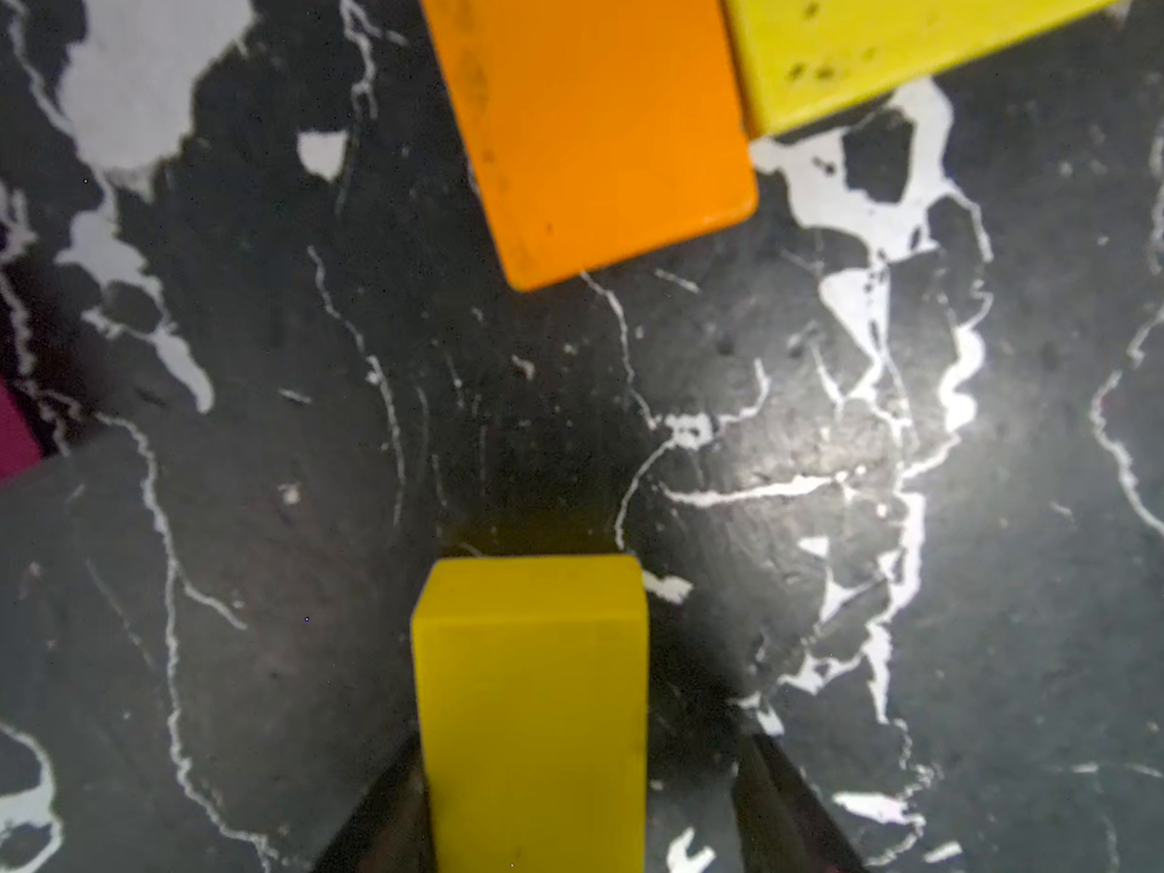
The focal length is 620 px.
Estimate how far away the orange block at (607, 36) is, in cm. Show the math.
Actual size ≈ 2.8 cm
Opposite edges: (447, 84), (720, 4)
Size in pixels = √((720 - 447)² + (84 - 4)²) = 284 px
Depth = focal length · actual size / size in pixels = 620 · 2.8 / 284 = 6.1 cm
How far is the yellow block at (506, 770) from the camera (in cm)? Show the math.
Actual size ≈ 2.8 cm
Opposite edges: (427, 770), (645, 770)
Size in pixels = 645 - 427 = 218 px
Depth = focal length · actual size / size in pixels = 620 · 2.8 / 218 = 8.0 cm
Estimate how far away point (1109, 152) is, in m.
0.08
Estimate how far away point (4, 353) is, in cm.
8.2
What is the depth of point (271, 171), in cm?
7.7
